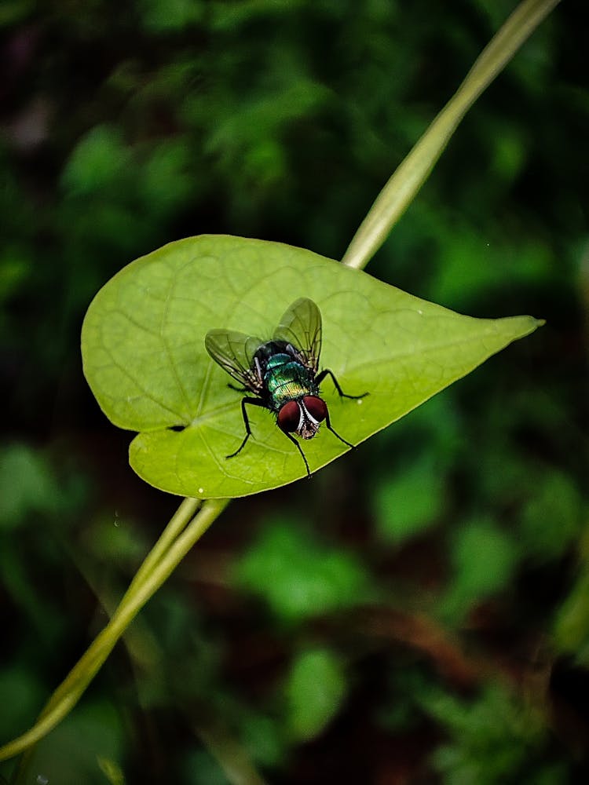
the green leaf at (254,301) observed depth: 0.070 meters
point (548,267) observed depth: 0.120 meters
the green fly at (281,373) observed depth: 0.083 meters
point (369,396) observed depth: 0.068 meters
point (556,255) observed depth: 0.121 meters
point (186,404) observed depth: 0.072 meters
